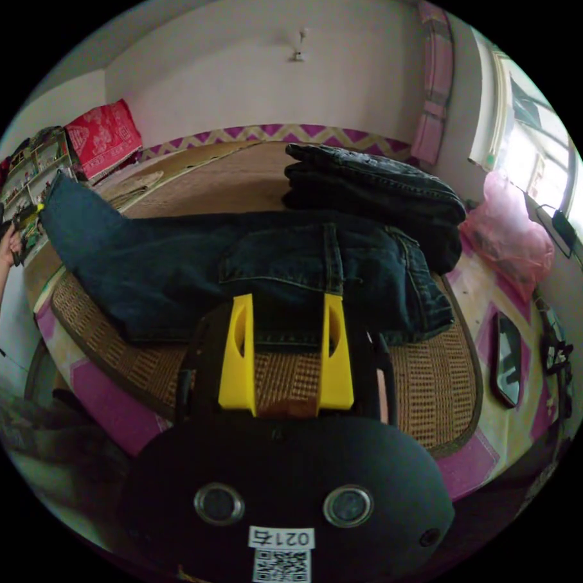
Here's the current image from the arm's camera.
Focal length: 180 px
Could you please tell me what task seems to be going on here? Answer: Folding and stacking clothes
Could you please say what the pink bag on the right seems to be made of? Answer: It seems to be made of thin plastic.
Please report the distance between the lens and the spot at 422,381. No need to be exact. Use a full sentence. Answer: Seen from the camera, the spot at 422,381 lies at a depth of 184 mm.
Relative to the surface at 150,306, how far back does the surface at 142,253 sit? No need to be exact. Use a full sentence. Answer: From the camera, the surface at 142,253 is more distant than the surface at 150,306 by 106 mm.
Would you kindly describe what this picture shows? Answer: A black gripper with yellow fingers faces dark blue jeans laid on a brown mat, with a stack of folded dark clothing behind them and a pink bag near a window on the right.
